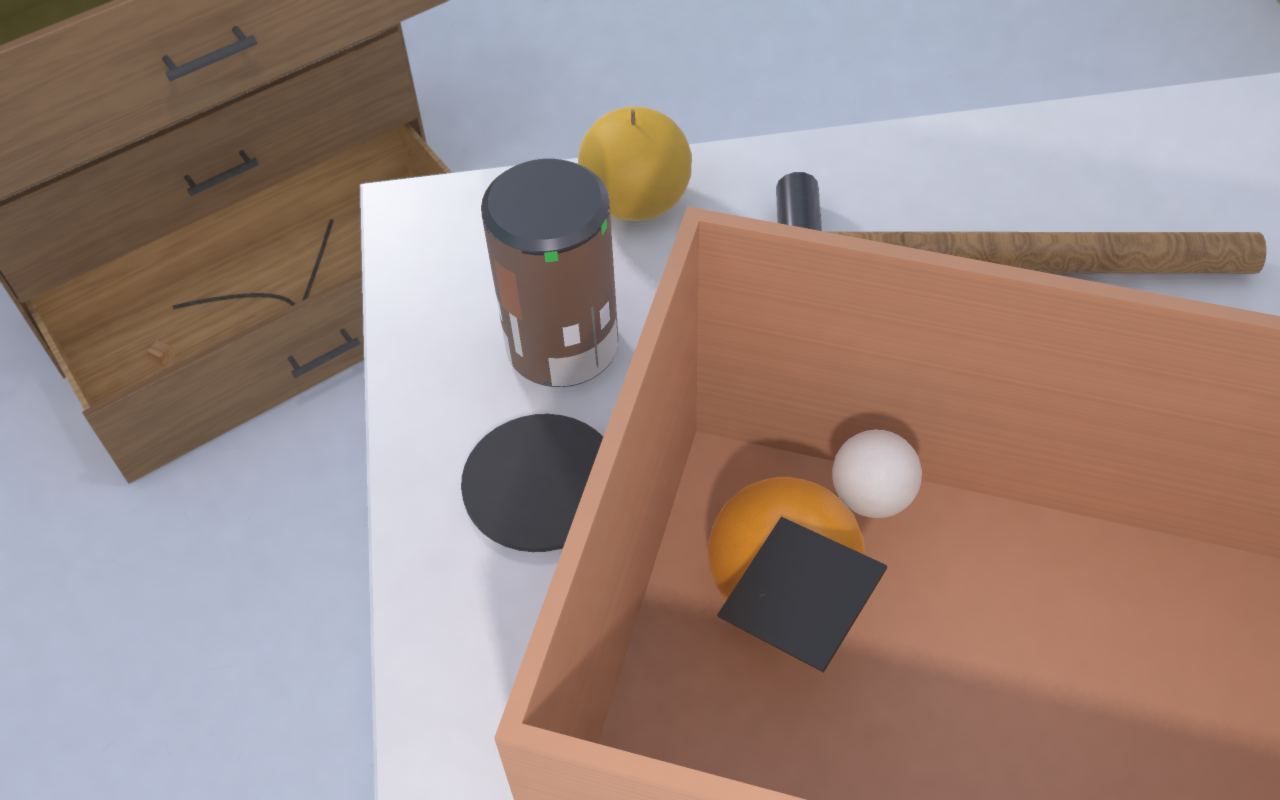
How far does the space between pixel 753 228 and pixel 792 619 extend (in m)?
0.17

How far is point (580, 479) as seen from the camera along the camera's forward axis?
696 mm

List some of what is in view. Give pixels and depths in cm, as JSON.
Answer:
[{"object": "tile", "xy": [802, 593], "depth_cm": 56.6}, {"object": "ball", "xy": [877, 473], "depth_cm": 60.2}]

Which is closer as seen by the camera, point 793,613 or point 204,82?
point 793,613

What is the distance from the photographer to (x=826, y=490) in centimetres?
61.6

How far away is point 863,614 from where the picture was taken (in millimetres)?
645

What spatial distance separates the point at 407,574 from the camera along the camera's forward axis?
0.67 meters

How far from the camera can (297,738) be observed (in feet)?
5.12

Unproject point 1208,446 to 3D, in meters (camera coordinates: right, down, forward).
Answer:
(0.267, 0.022, 0.604)

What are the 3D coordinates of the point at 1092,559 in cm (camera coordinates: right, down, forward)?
(23.2, 8.2, 66.0)

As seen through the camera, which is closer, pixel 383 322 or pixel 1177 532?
pixel 1177 532

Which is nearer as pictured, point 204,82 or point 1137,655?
point 1137,655

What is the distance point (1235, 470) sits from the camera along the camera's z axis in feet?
2.01

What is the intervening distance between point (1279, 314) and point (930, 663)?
32.0cm

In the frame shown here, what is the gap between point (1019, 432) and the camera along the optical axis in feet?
2.08

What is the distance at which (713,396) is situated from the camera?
68.3 cm

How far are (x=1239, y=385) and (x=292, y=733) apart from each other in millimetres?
1280

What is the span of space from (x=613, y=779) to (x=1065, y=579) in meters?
0.31
